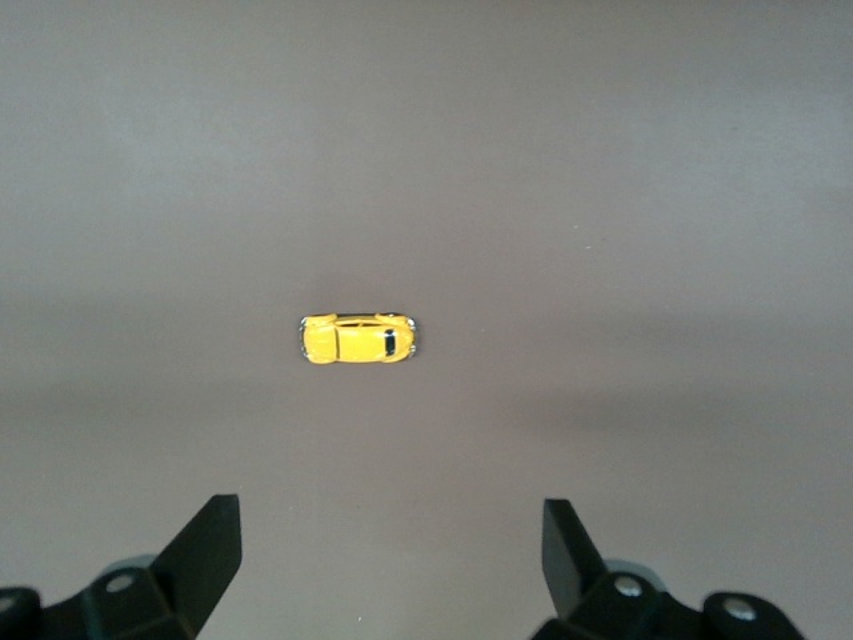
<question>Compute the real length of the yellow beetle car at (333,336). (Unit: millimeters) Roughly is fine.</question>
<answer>110</answer>
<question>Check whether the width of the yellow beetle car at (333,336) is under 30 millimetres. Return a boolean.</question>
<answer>False</answer>
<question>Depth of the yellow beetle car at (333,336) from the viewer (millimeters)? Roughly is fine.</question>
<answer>481</answer>
